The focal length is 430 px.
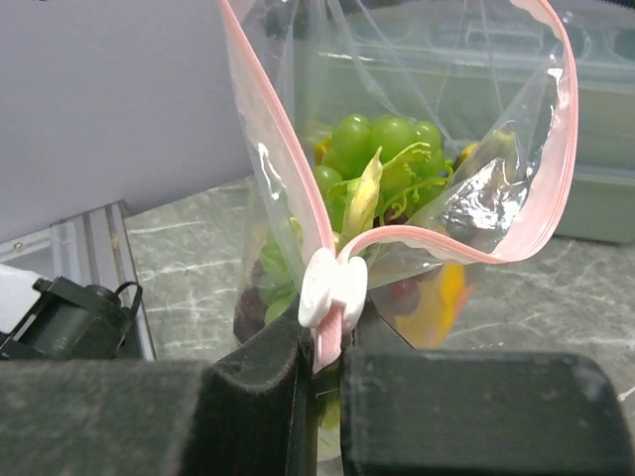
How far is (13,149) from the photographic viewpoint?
21.69 inches

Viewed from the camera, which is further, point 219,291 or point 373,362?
point 219,291

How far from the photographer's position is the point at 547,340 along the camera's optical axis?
42.9 cm

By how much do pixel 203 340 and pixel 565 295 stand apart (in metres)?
0.405

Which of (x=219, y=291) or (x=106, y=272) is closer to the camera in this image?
(x=219, y=291)

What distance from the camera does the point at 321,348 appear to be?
92 millimetres

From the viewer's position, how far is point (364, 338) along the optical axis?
0.299 ft

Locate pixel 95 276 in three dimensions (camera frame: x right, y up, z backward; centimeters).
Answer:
(-27.0, -4.7, -55.1)

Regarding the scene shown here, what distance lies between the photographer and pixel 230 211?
0.612 meters

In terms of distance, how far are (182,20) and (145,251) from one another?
0.943ft

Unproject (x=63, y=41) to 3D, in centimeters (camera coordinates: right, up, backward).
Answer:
(-27.8, 21.6, -49.4)

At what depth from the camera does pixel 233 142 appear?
0.650 metres

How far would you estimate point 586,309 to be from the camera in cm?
44.7

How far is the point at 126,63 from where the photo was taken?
53.2 centimetres

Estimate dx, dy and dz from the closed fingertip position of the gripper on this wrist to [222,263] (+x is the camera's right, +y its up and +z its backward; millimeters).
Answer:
(-124, -13, -399)

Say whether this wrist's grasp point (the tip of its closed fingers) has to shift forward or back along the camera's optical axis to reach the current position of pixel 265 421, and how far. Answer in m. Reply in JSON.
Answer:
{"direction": "back", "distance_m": 0.100}

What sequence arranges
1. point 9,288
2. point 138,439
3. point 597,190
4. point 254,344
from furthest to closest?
1. point 597,190
2. point 9,288
3. point 254,344
4. point 138,439

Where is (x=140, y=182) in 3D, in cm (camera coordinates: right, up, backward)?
(-25.3, 7.9, -64.1)

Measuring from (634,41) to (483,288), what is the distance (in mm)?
303

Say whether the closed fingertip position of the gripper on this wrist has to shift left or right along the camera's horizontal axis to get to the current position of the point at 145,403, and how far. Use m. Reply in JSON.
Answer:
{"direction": "left", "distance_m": 0.021}

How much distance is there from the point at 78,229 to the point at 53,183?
67 millimetres

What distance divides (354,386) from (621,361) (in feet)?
1.618

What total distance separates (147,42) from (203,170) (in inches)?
7.57

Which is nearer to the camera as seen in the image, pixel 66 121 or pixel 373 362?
pixel 373 362

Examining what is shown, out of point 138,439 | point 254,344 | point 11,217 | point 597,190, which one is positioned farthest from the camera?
point 11,217

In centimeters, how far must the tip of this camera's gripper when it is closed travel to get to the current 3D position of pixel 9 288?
28.8

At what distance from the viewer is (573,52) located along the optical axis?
410 millimetres
